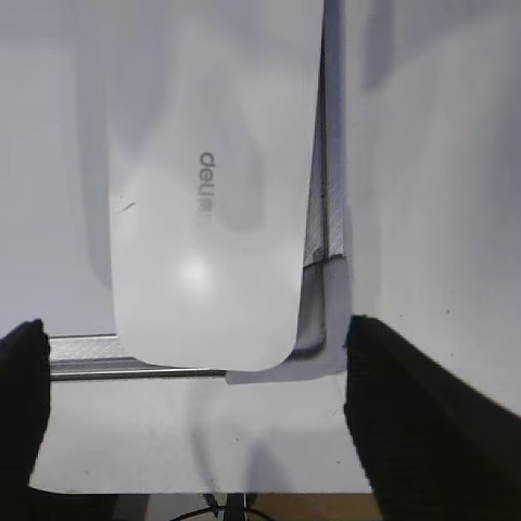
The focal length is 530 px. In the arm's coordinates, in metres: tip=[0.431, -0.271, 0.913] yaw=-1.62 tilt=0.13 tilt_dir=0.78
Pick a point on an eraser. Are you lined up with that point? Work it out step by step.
Eraser: pixel (208, 185)
Going straight down, the gripper lands at: (208, 260)
Offset right in the image ~ 0.000 m
Offset up in the image ~ 0.025 m
Image right, in the arm's axes = (cos(yaw), sin(yaw)) = (cos(-1.62), sin(-1.62)) = (-0.049, -0.999)
Image up, in the arm's axes = (-sin(yaw), cos(yaw)) = (0.999, -0.049)
Move = offset right * image right + offset up * image up = 0.000 * (-0.049, -0.999) + 0.025 * (0.999, -0.049) = (0.025, -0.001) m
Target = tip + move = (0.431, -0.271) + (0.025, -0.001) = (0.456, -0.272) m
Length of the move = sqrt(0.025**2 + (-0.001)**2) = 0.025 m
Lined up (within 0.02 m)? 0.025 >= 0.02, so no
